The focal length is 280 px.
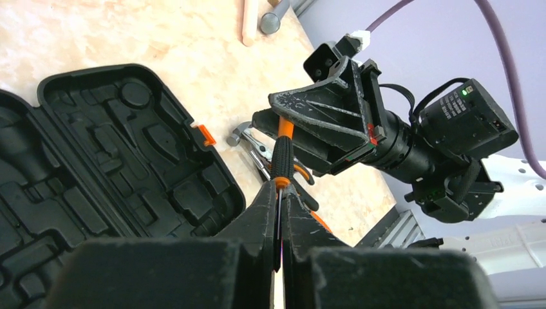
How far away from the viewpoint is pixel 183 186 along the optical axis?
13.62 inches

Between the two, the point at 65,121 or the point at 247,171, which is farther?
the point at 247,171

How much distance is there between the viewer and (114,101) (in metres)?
0.34

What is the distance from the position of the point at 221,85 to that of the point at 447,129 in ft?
1.25

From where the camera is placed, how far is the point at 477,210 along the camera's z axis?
30.8 cm

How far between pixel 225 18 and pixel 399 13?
47.5 cm

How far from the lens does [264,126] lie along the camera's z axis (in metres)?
0.21

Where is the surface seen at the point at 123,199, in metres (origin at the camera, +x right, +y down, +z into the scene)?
(-0.165, 0.048, 0.295)

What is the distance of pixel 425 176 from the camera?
0.971 ft

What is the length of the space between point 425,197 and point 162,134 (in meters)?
0.32

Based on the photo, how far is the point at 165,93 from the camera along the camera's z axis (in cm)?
38.0

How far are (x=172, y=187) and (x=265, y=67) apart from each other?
387 mm

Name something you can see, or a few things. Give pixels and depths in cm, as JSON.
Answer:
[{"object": "screwdriver", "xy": [282, 154], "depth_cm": 15.3}]

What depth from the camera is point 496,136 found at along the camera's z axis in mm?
241

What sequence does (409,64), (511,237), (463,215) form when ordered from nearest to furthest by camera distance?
1. (463,215)
2. (511,237)
3. (409,64)

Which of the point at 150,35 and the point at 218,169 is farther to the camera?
the point at 150,35

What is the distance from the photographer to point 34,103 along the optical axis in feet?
0.98

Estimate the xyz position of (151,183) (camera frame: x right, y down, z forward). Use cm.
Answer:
(-15.4, 3.5, 33.8)
